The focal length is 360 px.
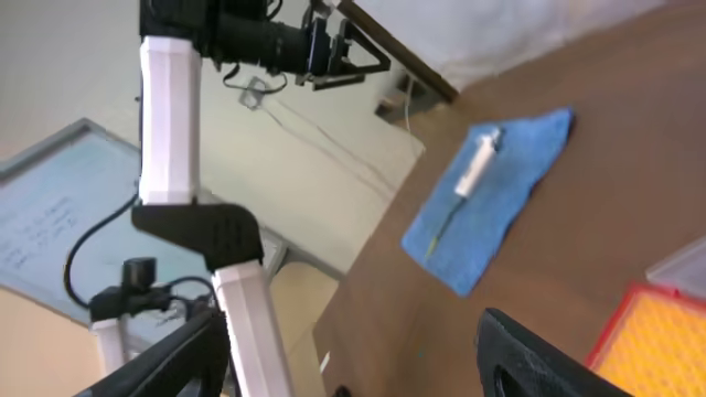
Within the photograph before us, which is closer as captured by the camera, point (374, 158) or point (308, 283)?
point (308, 283)

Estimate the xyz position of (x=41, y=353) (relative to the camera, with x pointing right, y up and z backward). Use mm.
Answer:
(-890, -439, -1032)

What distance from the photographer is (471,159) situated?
71.6cm

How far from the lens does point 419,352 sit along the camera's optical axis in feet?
1.741

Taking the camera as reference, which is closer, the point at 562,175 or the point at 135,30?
the point at 562,175

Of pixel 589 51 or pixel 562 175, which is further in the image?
pixel 589 51

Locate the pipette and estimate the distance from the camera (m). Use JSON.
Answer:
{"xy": [477, 165], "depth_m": 0.633}

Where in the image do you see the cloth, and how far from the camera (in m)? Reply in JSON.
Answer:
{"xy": [519, 182], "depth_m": 0.541}

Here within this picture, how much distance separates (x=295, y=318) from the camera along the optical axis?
148.9 cm

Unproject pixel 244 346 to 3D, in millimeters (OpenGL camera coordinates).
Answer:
(-120, -164, -404)

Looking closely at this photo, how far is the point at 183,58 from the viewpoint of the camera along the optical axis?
409 millimetres

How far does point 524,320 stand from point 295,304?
1.250 metres

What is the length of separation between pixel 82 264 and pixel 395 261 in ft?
3.344

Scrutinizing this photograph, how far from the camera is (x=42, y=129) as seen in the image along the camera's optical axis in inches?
56.49

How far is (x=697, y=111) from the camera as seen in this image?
0.354m

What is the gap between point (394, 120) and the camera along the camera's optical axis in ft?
5.929

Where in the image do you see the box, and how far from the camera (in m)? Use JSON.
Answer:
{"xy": [662, 336], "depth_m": 0.221}

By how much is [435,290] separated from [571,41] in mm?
500

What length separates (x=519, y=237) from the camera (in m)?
0.481

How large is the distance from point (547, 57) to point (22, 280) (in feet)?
4.700
